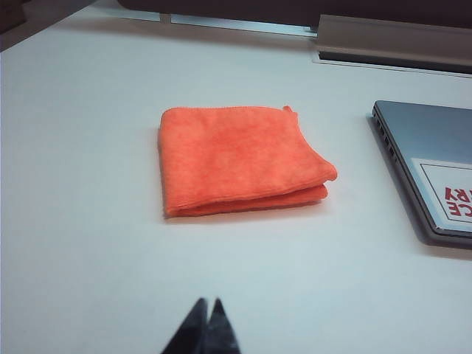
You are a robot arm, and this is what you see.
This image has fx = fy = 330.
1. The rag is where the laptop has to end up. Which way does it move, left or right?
Left.
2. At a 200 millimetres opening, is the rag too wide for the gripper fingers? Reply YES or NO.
NO.
